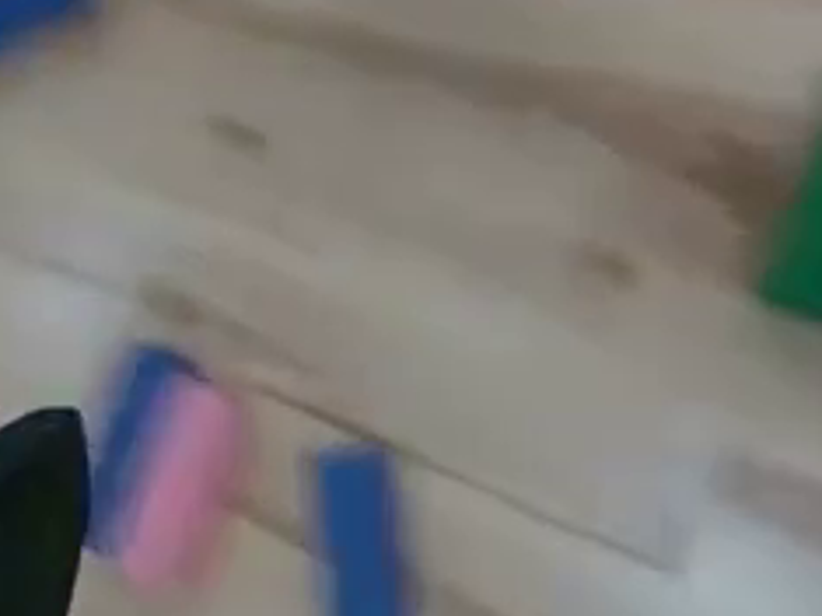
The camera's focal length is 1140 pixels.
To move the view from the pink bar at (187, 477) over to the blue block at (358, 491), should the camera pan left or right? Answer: right
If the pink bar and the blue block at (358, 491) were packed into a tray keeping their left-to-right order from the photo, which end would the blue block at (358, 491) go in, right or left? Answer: right
